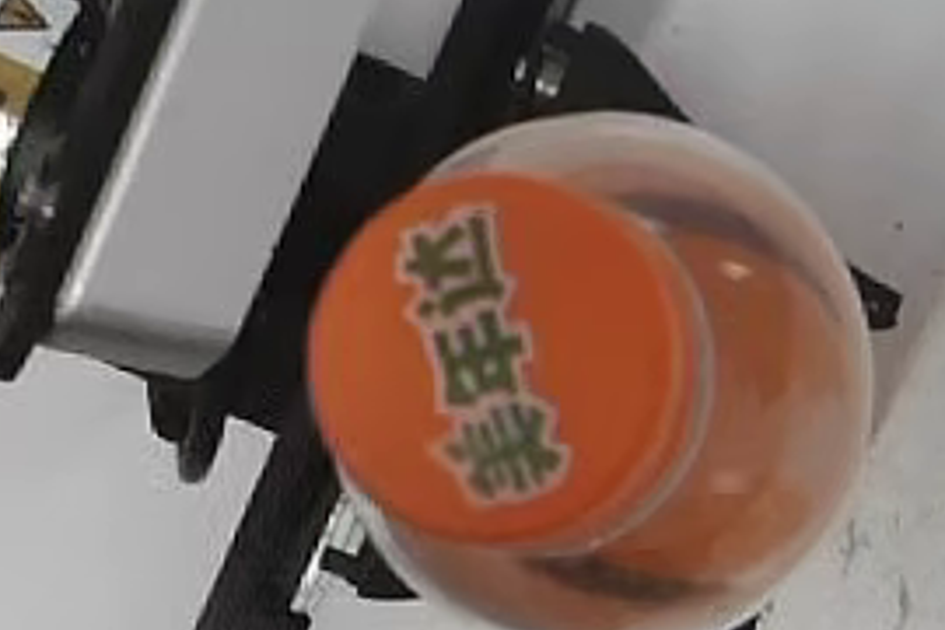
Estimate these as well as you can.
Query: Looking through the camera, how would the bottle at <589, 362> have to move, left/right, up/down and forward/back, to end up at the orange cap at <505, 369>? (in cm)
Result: left by 0.6 cm / down by 0.0 cm / forward by 0.0 cm
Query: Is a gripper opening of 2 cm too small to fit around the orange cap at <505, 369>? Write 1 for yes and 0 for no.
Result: 1
